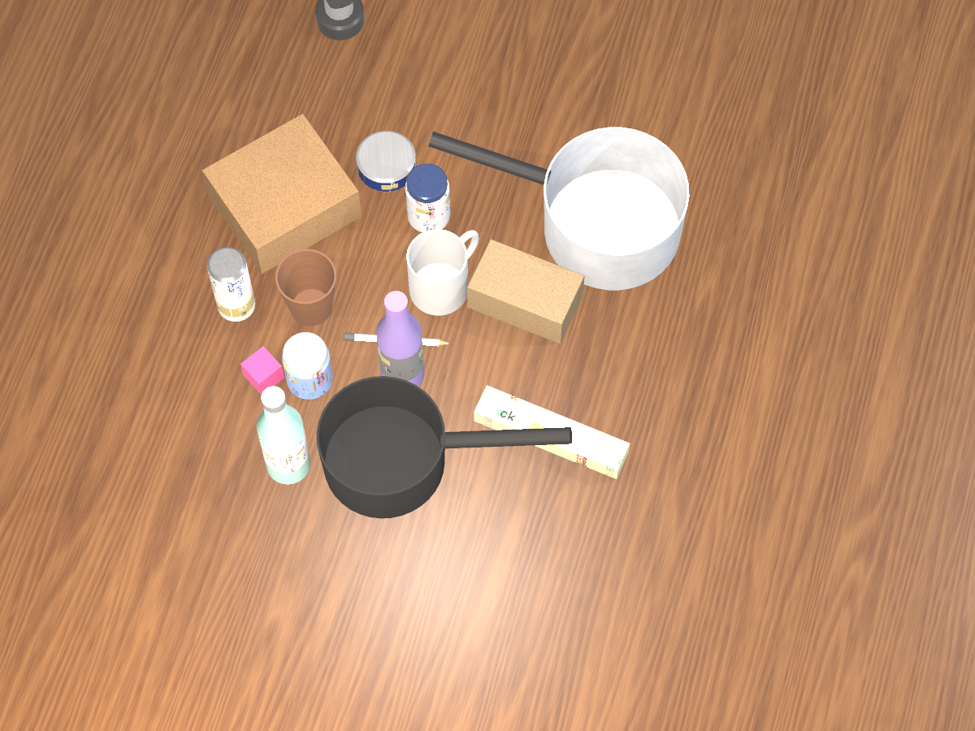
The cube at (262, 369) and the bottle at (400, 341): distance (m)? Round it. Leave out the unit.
0.2

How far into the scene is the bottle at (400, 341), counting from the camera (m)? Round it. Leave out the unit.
3.0

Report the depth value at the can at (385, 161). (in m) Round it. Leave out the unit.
3.2

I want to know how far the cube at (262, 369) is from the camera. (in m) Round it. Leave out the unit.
3.1

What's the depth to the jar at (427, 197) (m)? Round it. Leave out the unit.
3.1

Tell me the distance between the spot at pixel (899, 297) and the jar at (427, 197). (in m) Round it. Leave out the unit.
0.7

